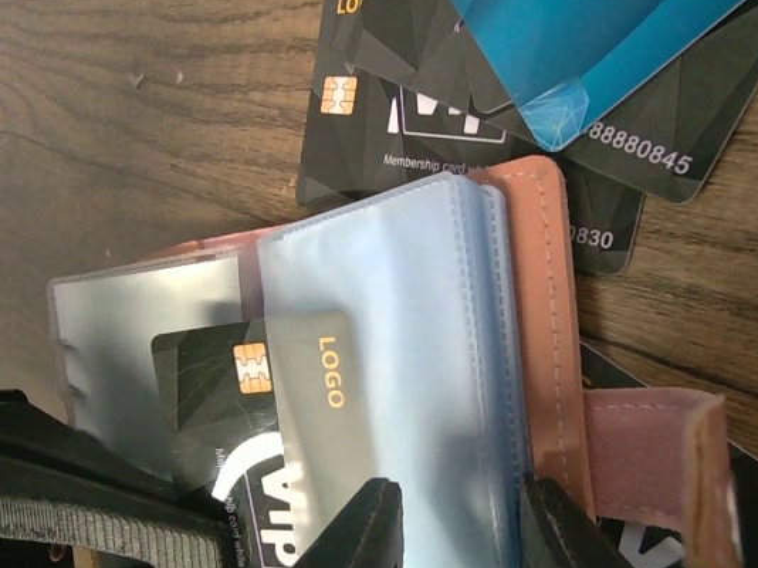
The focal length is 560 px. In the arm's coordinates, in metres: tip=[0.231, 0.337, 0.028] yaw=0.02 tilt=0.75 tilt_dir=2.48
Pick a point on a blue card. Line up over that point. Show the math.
Blue card: pixel (572, 40)
Spot straight below the gripper: (465, 508)
Gap right in the image ≈ 0.018 m
Gap up in the image ≈ 0.080 m
Image right, in the arm's axes = (cos(yaw), sin(yaw)) = (cos(0.02), sin(0.02)) = (1.000, 0.020)
Image up, in the arm's axes = (-sin(yaw), cos(yaw)) = (-0.020, 1.000)
Move = gap right × image right + gap up × image up = 0.018 × (1.000, 0.020) + 0.080 × (-0.020, 1.000) = (0.016, 0.080) m
Target = tip + move = (0.231, 0.337) + (0.016, 0.080) = (0.247, 0.417) m
Distance to move = √(0.016² + 0.080²) = 0.082 m
Lined up before moving (within 0.02 m)? 0.082 ≥ 0.02, so no
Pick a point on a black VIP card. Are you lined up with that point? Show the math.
Black VIP card: pixel (660, 141)
Spot straight below the gripper: (465, 508)
Gap right in the image ≈ 0.031 m
Gap up in the image ≈ 0.060 m
Image right, in the arm's axes = (cos(yaw), sin(yaw)) = (cos(0.02), sin(0.02)) = (1.000, 0.020)
Image up, in the arm's axes = (-sin(yaw), cos(yaw)) = (-0.020, 1.000)
Move = gap right × image right + gap up × image up = 0.031 × (1.000, 0.020) + 0.060 × (-0.020, 1.000) = (0.030, 0.061) m
Target = tip + move = (0.231, 0.337) + (0.030, 0.061) = (0.261, 0.398) m
Distance to move = √(0.030² + 0.061²) = 0.068 m
Lined up (within 0.02 m)? 0.068 ≥ 0.02, so no
